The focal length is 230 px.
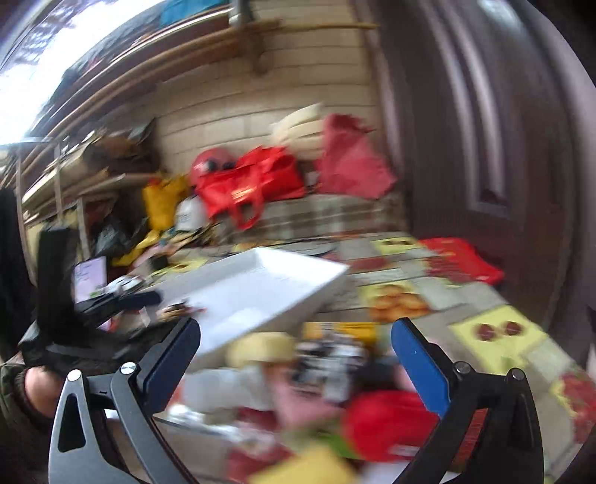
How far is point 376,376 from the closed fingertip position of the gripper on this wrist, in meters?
0.097

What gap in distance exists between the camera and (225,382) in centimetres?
17.6

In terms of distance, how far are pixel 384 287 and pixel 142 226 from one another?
1058 millimetres

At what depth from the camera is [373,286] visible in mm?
393

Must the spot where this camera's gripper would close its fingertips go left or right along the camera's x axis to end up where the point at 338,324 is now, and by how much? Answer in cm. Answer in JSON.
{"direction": "right", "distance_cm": 4.2}

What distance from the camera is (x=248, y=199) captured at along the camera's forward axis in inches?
30.93

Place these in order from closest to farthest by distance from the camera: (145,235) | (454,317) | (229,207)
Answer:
1. (454,317)
2. (229,207)
3. (145,235)

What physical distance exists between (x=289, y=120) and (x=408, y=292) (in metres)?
0.761

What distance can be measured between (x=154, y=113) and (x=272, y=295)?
53.59 inches

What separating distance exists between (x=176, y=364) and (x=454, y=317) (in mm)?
331

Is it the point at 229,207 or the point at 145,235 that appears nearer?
the point at 229,207

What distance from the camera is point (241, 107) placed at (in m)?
1.003

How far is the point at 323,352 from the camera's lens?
174 millimetres

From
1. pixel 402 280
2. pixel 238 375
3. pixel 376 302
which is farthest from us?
pixel 402 280

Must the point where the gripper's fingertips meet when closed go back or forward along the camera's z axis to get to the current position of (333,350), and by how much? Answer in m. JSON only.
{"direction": "forward", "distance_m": 0.043}

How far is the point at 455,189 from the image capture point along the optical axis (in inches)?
27.15

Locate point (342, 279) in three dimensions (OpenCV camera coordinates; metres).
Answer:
(0.079, 0.046, 0.378)

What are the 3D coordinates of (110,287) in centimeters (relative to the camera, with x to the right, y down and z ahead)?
(-40.7, 7.7, 37.9)

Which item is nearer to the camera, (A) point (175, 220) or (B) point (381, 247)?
(B) point (381, 247)

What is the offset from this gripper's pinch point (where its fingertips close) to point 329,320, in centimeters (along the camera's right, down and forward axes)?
(4.8, 6.1, 18.6)

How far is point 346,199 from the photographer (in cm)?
77.1

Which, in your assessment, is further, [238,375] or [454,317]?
[454,317]

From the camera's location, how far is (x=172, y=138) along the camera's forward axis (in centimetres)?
105.1

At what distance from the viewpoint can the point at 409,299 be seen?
12.90 inches

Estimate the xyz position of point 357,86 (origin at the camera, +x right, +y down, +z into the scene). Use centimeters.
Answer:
(32.3, -87.2, 94.4)

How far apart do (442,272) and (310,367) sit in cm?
35.7

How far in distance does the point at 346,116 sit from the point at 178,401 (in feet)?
3.272
